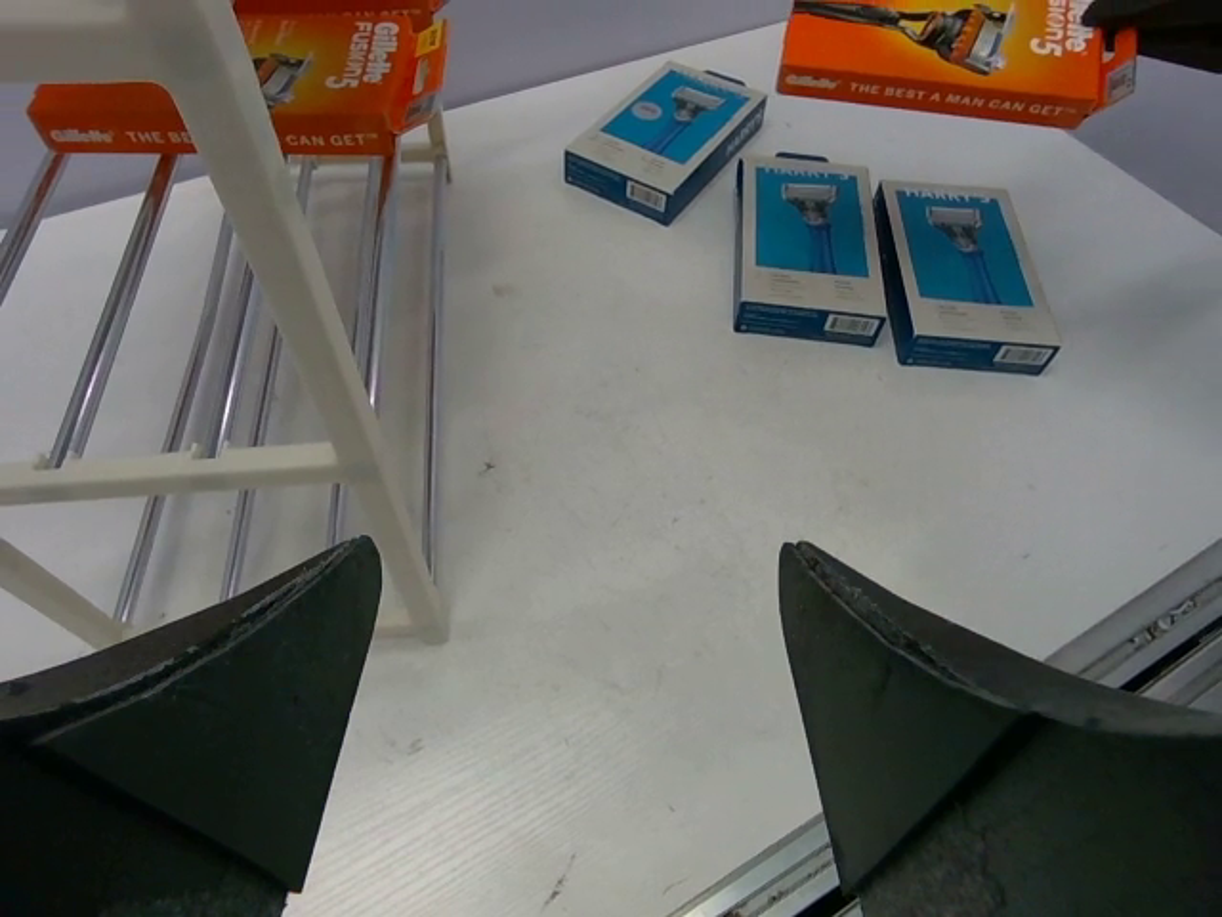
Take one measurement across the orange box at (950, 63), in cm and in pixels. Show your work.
Real span ≈ 19.0 cm
Endpoints: (781, 63), (1135, 63)
Span in pixels = 1135 − 781 = 354 px
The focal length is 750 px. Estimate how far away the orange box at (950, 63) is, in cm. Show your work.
Distance = focal length × real span / span in pixels = 750 × 19.0 / 354 = 40.3 cm
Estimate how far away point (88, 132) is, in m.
0.374
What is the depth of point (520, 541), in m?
0.487
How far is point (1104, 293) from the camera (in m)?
0.636
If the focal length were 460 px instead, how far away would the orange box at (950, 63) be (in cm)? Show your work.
Distance = focal length × real span / span in pixels = 460 × 19.0 / 354 = 24.7 cm
